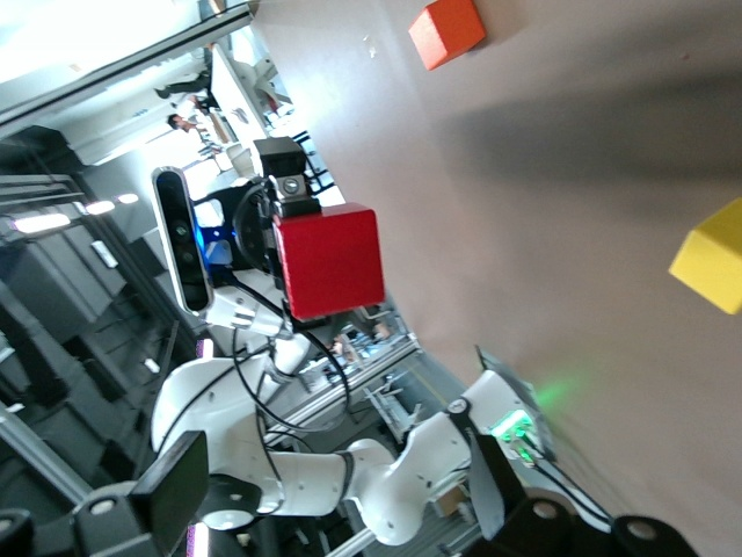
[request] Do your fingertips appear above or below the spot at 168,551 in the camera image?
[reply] above
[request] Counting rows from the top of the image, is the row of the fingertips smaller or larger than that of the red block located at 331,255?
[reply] larger
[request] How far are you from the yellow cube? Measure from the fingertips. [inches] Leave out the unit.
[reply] 11.1
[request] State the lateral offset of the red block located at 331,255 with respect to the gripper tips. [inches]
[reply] 0.4 left
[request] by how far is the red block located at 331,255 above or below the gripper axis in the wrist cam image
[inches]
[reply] 2.5 up
